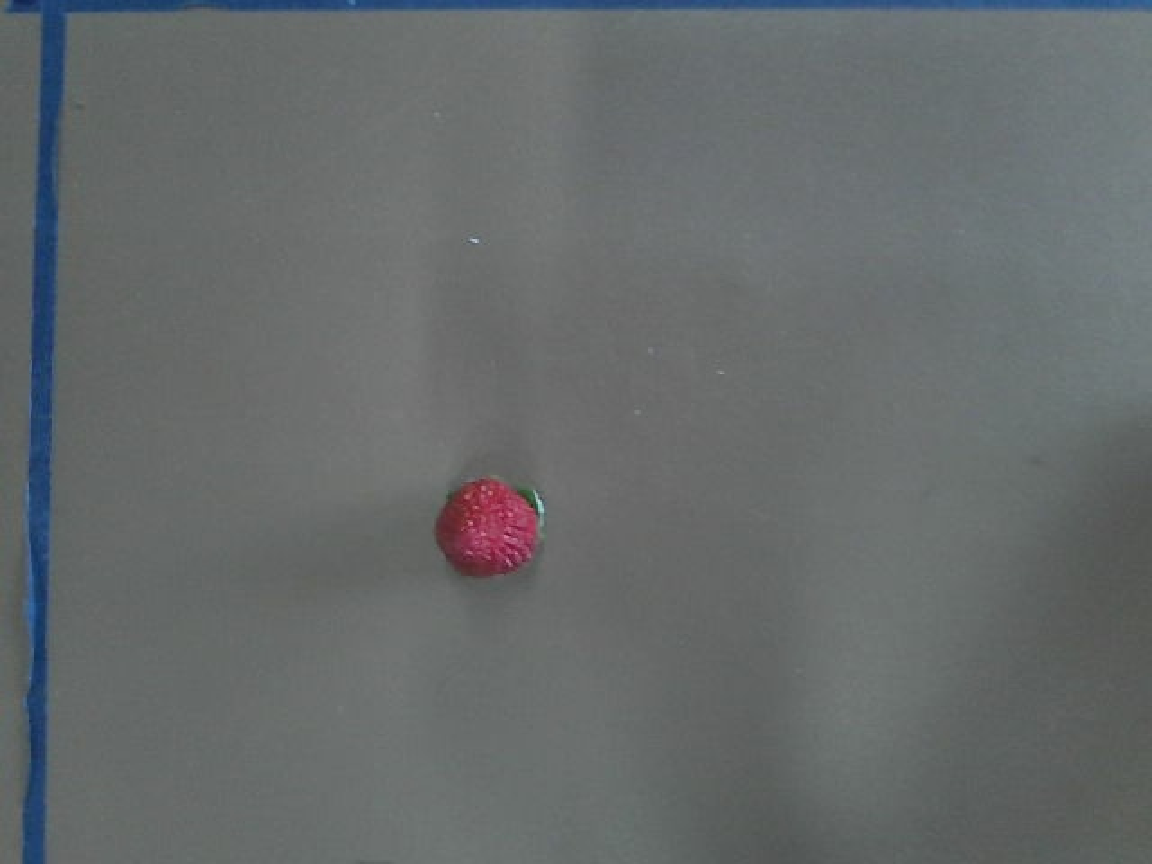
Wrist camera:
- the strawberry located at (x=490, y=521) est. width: 3 cm.
